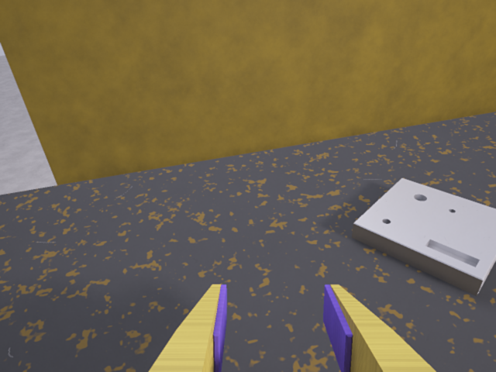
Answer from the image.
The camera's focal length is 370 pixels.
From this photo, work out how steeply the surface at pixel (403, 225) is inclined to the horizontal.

0 deg.

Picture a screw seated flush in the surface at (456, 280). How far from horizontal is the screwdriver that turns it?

0 deg.

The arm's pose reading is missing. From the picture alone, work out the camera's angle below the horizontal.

32 deg.

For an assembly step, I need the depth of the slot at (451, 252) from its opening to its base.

0.3 centimeters.

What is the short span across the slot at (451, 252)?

0.7 centimeters.

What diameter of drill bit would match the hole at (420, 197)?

0.8 centimeters.

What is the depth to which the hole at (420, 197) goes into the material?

0.4 centimeters.

